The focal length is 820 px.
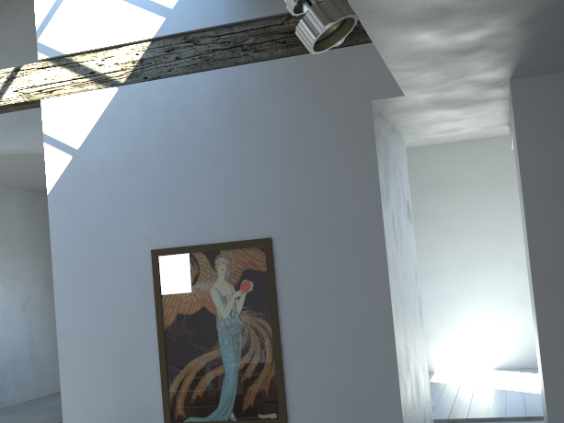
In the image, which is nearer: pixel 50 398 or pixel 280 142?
pixel 280 142

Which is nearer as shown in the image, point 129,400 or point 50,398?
point 129,400

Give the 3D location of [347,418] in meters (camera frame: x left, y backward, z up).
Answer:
(-0.35, -4.41, -1.12)

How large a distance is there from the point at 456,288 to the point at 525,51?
7.15 m

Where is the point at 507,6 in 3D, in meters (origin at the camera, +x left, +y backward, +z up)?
(-0.83, -3.07, 0.75)

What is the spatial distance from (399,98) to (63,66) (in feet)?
6.80

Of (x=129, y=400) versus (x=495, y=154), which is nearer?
(x=129, y=400)

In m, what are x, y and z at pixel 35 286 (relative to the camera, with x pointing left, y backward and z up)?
(3.52, -11.46, -1.07)

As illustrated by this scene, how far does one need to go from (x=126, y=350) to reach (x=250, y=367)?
2.53 feet

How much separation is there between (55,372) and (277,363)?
806 cm

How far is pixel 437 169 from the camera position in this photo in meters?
10.7

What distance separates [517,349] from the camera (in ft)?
33.9

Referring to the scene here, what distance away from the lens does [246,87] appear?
184 inches

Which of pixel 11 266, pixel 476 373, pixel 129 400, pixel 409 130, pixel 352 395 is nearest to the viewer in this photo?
pixel 352 395

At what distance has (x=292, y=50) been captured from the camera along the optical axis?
4.63 m

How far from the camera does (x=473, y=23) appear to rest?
323 cm

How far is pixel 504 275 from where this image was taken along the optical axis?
1044 centimetres

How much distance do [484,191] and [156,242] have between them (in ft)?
22.0

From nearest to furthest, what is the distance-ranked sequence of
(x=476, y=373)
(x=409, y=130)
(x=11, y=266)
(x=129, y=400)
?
(x=129, y=400)
(x=409, y=130)
(x=476, y=373)
(x=11, y=266)

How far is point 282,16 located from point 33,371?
808cm

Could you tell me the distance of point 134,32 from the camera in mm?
4876

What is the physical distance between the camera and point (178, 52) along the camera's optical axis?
481 centimetres

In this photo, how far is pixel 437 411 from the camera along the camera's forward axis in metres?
7.66
